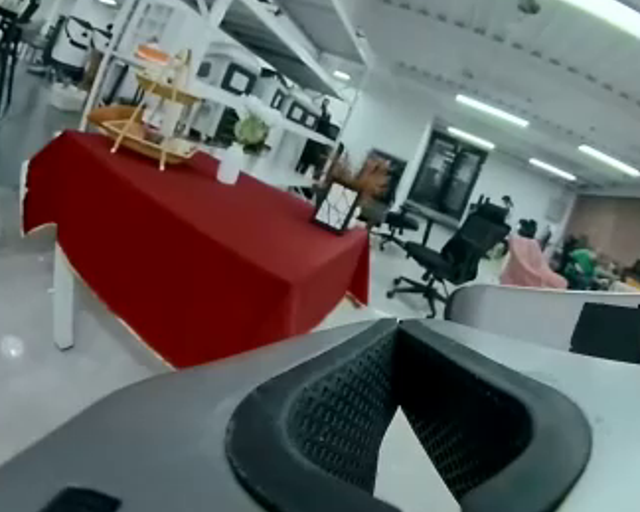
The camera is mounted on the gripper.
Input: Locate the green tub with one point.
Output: Not in this picture.
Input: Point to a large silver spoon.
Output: Large silver spoon not found.
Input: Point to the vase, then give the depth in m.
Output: (230,161), 0.90 metres
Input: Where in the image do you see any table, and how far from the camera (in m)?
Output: (186,246), 0.57 metres
